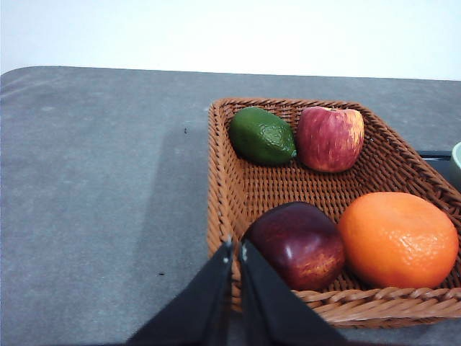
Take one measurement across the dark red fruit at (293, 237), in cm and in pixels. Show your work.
Real size ~ 5.9 cm
Edge pixels: (267, 211), (335, 278)
Size in the image = sqrt((335 - 267)**2 + (278 - 211)**2) = 95 px
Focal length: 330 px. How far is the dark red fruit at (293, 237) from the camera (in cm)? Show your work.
Depth = focal length * real size / size in the image = 330 * 5.9 / 95 = 20.5 cm
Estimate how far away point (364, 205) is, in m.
0.237
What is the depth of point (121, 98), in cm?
54.0
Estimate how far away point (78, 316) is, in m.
0.219
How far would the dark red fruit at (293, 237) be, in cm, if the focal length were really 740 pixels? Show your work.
Depth = focal length * real size / size in the image = 740 * 5.9 / 95 = 46.0 cm
